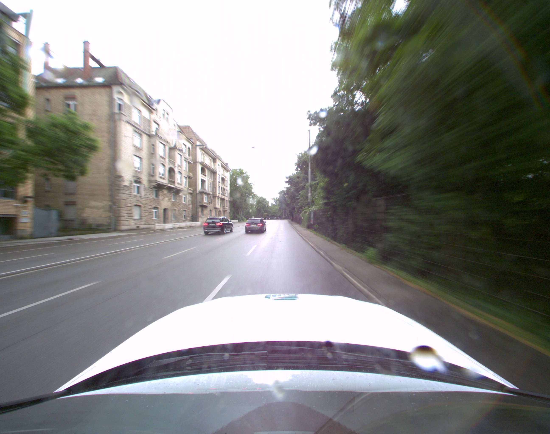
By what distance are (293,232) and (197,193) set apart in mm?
35343

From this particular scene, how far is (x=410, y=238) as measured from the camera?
5519 millimetres

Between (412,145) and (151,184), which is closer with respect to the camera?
(412,145)

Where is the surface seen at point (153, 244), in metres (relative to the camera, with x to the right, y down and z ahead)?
(-7.41, 1.64, 12.13)

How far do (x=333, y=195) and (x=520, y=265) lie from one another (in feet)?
20.7

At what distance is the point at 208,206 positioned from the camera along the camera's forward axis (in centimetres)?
5436

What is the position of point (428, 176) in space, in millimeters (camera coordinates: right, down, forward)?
(2093, -546, 2873)

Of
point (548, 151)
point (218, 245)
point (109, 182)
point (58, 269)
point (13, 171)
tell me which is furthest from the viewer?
point (109, 182)

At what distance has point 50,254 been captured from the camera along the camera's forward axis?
9352 mm

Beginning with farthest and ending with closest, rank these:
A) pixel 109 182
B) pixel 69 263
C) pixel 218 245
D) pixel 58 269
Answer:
pixel 109 182 → pixel 218 245 → pixel 69 263 → pixel 58 269

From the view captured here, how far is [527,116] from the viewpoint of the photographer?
181cm

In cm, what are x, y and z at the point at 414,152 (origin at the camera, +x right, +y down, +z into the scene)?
(199, -92, 302)

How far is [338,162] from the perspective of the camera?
8.22m

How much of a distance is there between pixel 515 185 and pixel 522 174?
120 millimetres

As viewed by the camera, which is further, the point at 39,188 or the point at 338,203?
the point at 39,188

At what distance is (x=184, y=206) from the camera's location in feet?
135

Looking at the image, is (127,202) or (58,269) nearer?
(58,269)

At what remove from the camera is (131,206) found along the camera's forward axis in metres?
27.1

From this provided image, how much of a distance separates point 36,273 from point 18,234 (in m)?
22.1

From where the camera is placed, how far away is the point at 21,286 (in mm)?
4695

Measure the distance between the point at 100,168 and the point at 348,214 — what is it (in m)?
30.5

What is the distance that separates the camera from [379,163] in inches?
175

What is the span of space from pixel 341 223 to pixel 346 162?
2.97 metres
